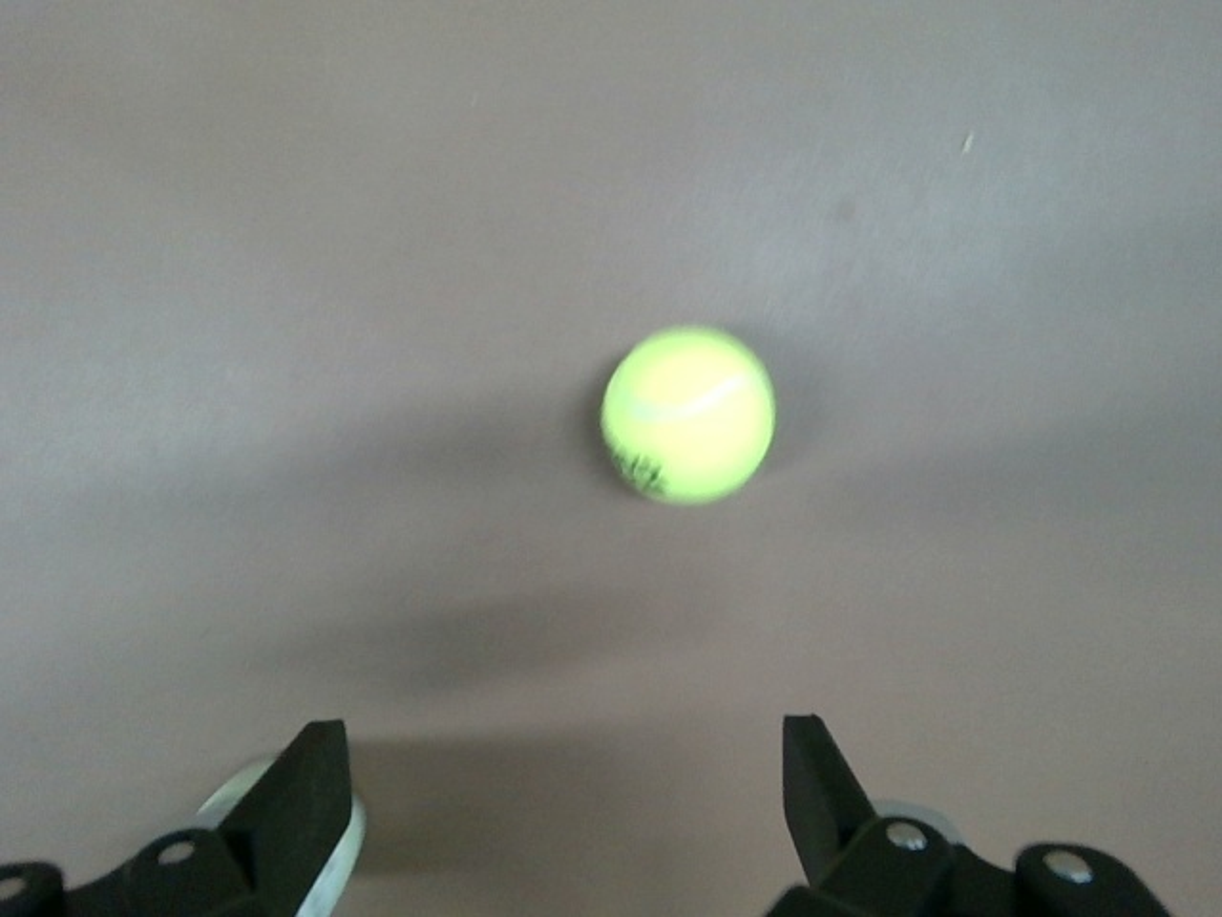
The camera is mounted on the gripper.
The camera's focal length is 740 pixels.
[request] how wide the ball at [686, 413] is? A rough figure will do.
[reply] 3in or so.
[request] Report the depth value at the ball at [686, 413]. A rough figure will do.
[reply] I'd say 11in.
